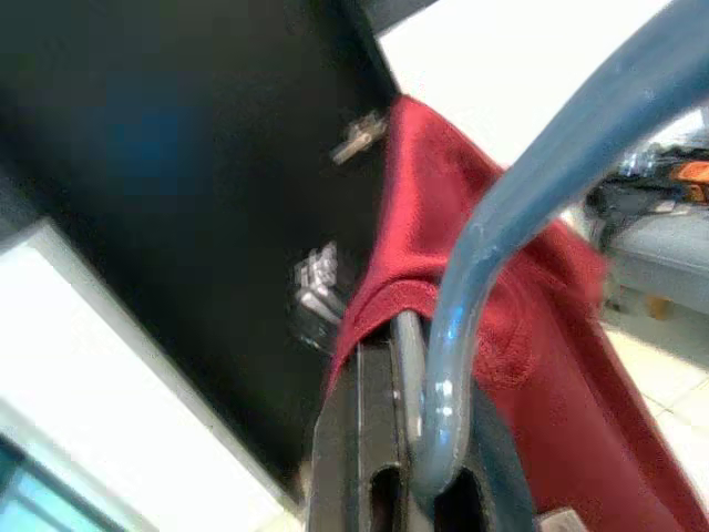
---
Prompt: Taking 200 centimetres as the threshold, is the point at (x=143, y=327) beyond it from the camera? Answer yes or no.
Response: No.

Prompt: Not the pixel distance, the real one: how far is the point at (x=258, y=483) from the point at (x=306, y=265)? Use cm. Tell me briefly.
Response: Best guess: 61.7 centimetres.

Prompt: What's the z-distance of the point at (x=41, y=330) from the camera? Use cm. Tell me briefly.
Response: Somewhere near 91.2 centimetres.

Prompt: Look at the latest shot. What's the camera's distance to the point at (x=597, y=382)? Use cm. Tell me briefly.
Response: Somewhere near 18.5 centimetres.

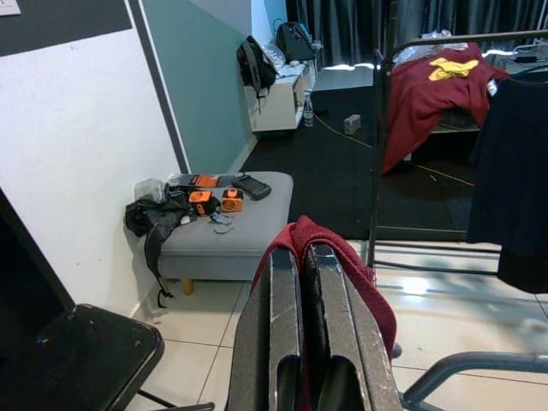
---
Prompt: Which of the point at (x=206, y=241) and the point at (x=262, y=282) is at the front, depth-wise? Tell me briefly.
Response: Closer: the point at (x=262, y=282)

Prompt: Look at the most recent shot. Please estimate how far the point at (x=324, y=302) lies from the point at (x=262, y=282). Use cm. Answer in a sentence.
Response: That's roughly 1.9 centimetres.

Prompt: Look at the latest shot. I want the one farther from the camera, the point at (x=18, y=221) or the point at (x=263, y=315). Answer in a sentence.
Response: The point at (x=18, y=221) is the farther one.

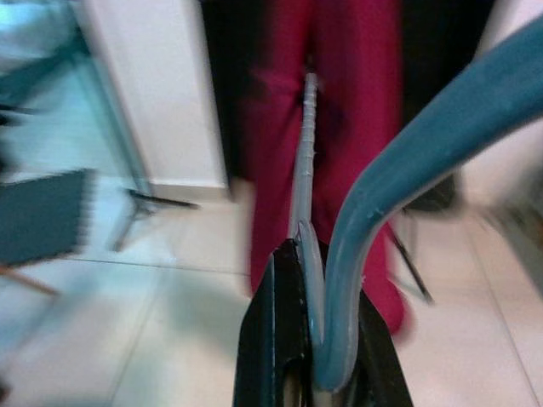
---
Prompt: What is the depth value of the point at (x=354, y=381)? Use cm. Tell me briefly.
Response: Roughly 6.3 centimetres.

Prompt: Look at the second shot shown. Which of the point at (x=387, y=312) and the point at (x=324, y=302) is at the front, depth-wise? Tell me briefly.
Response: The point at (x=324, y=302), it seems.

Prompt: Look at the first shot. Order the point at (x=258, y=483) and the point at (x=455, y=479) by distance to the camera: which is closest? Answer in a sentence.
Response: The point at (x=455, y=479) is closer to the camera.

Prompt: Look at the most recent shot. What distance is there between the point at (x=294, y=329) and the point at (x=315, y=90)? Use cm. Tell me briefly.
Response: Roughly 12.7 centimetres.

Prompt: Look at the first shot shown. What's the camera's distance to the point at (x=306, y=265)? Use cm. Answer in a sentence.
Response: It's roughly 94.7 centimetres from the lens.

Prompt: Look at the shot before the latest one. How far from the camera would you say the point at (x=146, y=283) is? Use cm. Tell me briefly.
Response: 127.3 centimetres from the camera.

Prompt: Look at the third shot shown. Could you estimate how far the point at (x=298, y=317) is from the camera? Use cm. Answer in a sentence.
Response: It's about 6.9 centimetres away.

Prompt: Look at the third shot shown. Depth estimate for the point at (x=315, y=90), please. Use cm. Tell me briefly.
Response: Looks like 16.5 centimetres.

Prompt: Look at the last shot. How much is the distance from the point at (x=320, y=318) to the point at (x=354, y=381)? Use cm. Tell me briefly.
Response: Best guess: 1.2 centimetres.

